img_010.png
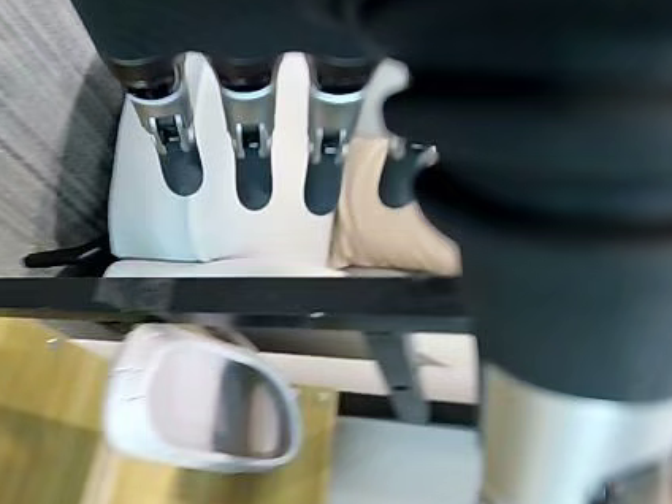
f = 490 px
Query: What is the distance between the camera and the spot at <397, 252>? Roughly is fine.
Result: The camera is 0.98 m from the spot at <397, 252>.
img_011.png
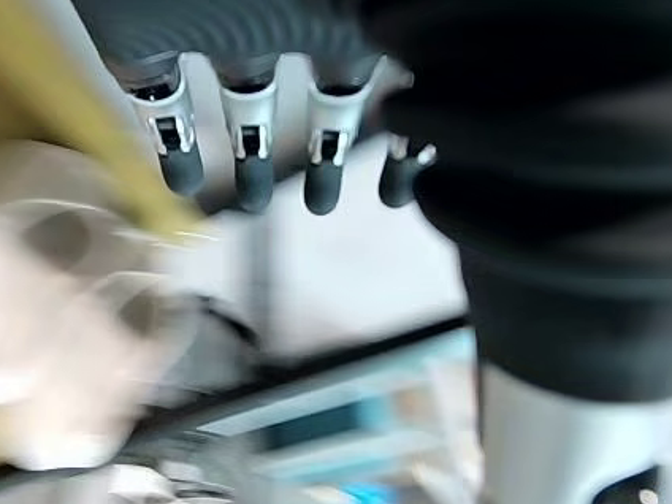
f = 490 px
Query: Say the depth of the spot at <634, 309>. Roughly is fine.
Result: Close to 0.06 m.
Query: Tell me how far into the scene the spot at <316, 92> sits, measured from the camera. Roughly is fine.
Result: Approximately 0.12 m.
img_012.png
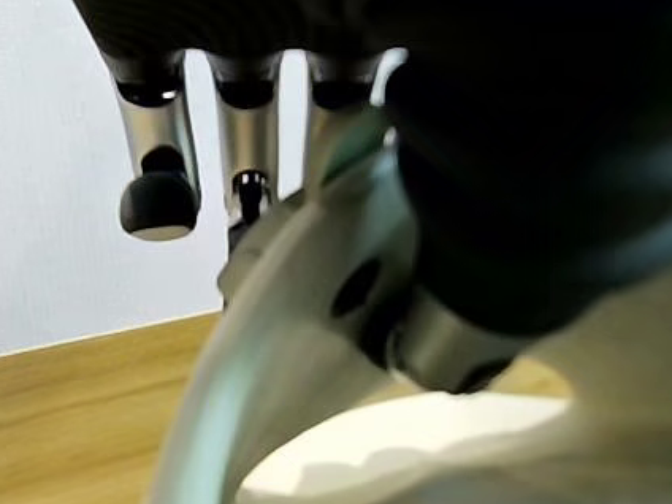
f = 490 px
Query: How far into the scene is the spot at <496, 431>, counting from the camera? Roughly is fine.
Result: Depth: 0.13 m.
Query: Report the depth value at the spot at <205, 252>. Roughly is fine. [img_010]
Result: Roughly 0.65 m.
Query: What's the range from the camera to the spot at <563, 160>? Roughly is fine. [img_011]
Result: Roughly 0.05 m.
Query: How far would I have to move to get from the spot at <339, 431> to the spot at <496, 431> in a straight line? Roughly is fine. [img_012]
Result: Just about 0.04 m.
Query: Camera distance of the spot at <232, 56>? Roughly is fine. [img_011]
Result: I'd estimate 0.08 m.
